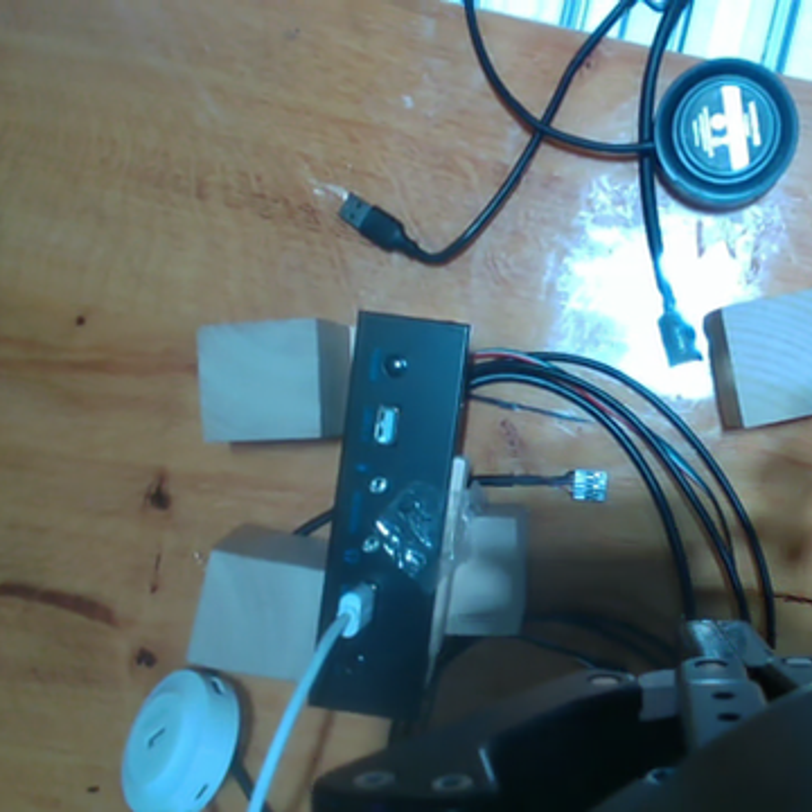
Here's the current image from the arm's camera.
(1) Planning a pinch grasp: is the black puck at pixel <727, 125> narrower than the 10cm finger gap?
Solution: yes
